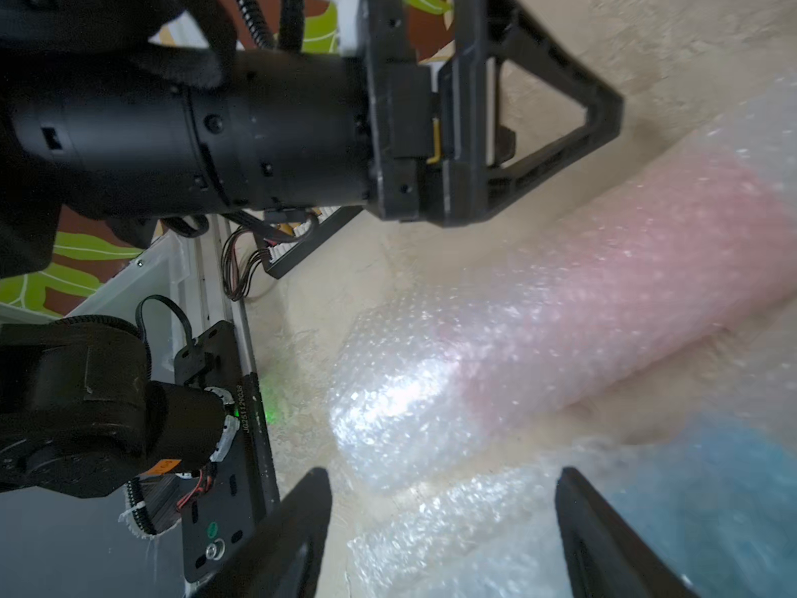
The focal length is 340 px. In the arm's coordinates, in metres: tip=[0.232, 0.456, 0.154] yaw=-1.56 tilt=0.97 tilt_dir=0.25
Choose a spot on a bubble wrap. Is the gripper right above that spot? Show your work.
Bubble wrap: pixel (794, 184)
Where the gripper would land: (515, 484)
Error right in the picture ~ 0.141 m
Error up in the picture ~ 0.107 m
Picture right, in the arm's axes = (cos(yaw), sin(yaw)) = (cos(-1.56), sin(-1.56)) = (0.011, -1.000)
Picture up, in the arm's axes = (-sin(yaw), cos(yaw)) = (1.000, 0.011)
Move = error right * picture right + error up * picture up = 0.141 * (0.011, -1.000) + 0.107 * (1.000, 0.011) = (0.109, -0.140) m
Target = tip + move = (0.232, 0.456) + (0.109, -0.140) = (0.341, 0.316) m
Distance to move = sqrt(0.109**2 + (-0.140)**2) = 0.177 m
Lined up (within 0.02 m)? 0.177 >= 0.02, so no
